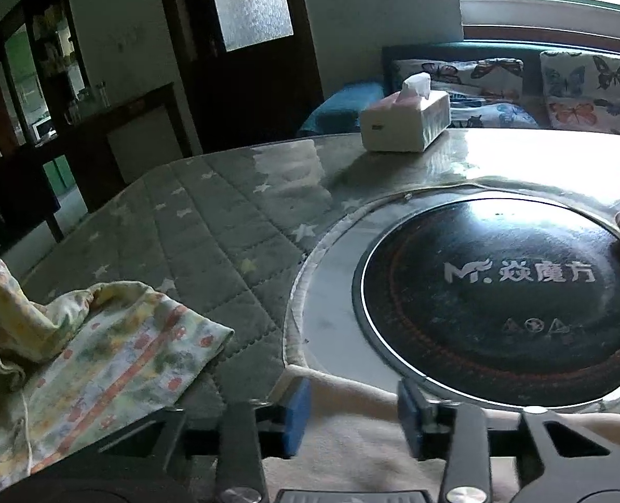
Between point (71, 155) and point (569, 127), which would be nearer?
point (569, 127)

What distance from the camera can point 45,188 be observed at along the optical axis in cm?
322.2

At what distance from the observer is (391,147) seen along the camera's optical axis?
46.0 cm

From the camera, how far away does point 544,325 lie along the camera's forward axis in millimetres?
196

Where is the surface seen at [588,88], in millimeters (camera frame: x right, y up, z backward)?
(1214, 788, -1299)

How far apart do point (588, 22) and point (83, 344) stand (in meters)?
2.834

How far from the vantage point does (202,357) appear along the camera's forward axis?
22.6cm

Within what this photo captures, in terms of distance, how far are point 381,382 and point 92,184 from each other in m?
3.188

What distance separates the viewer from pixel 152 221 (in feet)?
1.501

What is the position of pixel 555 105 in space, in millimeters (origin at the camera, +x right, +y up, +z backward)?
(1068, 697, -1387)

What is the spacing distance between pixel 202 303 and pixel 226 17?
98.39 inches

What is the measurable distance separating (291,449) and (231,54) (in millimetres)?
2479

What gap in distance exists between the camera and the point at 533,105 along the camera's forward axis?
146.1cm

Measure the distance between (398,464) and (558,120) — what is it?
174.9cm

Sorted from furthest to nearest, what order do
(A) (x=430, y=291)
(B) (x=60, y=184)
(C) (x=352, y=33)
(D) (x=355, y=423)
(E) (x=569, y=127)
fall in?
(B) (x=60, y=184) > (C) (x=352, y=33) > (E) (x=569, y=127) > (A) (x=430, y=291) > (D) (x=355, y=423)

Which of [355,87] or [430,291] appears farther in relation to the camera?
[355,87]

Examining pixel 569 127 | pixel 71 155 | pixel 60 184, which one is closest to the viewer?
pixel 569 127

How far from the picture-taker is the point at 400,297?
9.78 inches

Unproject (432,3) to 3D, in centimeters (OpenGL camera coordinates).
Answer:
(55.7, 125.2, -155.8)

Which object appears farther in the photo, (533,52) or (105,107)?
(105,107)

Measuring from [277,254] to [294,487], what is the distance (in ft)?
0.667

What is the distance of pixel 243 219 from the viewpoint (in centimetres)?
39.3

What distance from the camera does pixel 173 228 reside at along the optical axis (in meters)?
0.420
